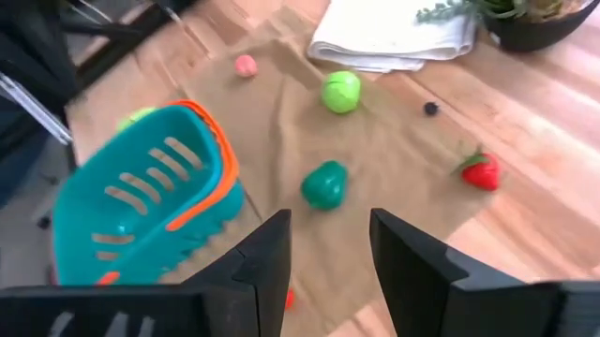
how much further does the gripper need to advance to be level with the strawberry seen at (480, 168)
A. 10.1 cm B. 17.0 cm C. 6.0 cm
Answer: B.
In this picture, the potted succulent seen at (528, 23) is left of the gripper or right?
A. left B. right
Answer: B.
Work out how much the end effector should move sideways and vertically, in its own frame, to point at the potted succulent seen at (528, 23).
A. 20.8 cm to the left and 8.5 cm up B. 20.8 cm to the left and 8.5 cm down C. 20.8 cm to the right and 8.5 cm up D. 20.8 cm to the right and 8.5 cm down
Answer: C.
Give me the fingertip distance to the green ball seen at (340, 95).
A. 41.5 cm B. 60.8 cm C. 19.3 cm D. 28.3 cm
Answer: D.
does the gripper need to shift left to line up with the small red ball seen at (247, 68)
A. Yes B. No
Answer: A.
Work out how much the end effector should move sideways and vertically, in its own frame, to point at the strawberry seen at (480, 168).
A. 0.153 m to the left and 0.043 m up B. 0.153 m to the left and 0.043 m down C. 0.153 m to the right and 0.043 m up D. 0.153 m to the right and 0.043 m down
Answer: D.
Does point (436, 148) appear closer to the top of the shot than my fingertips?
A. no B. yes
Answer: B.
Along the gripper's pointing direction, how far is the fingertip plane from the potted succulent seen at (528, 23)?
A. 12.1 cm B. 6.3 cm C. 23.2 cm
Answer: C.
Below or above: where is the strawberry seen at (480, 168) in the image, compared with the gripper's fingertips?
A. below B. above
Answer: B.
